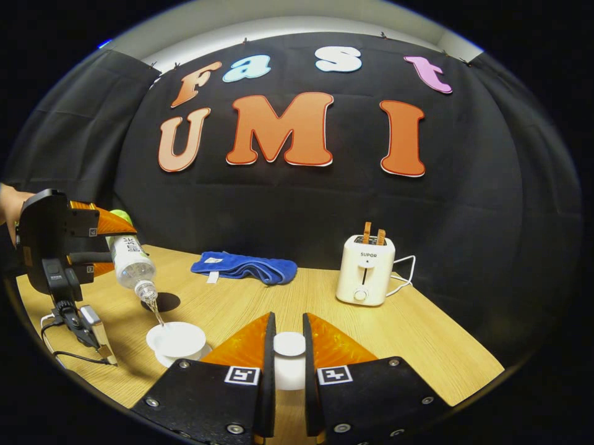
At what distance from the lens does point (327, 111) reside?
50.5 cm

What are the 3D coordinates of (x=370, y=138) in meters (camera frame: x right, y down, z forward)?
(0.213, -0.275, 0.492)

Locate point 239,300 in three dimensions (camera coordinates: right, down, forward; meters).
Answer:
(-0.126, 0.197, 0.394)

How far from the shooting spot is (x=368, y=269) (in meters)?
0.365

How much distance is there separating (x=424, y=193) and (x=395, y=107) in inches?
12.17

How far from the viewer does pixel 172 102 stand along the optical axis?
2.051 ft

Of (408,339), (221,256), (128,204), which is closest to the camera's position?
(408,339)

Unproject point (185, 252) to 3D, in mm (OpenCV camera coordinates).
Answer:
(-440, 134, 688)

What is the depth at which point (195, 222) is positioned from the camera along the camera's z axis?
25.59 inches

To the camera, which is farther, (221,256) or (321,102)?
(221,256)

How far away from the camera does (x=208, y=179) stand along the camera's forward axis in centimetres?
61.5

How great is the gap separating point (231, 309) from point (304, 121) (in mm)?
597

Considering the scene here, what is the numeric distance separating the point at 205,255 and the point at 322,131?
0.602 m

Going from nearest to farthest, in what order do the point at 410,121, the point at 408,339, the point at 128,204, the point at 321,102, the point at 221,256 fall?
1. the point at 408,339
2. the point at 410,121
3. the point at 321,102
4. the point at 221,256
5. the point at 128,204

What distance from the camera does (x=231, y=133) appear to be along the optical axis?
578 mm

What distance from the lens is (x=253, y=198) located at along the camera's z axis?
600mm

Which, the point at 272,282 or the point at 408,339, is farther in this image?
the point at 272,282

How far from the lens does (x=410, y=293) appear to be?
0.418 m

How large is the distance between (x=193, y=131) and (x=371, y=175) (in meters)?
0.653

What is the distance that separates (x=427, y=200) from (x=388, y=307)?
35.5 cm

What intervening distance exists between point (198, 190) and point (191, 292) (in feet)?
1.343

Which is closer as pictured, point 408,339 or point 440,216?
point 408,339

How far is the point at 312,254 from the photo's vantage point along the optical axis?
2.015 ft
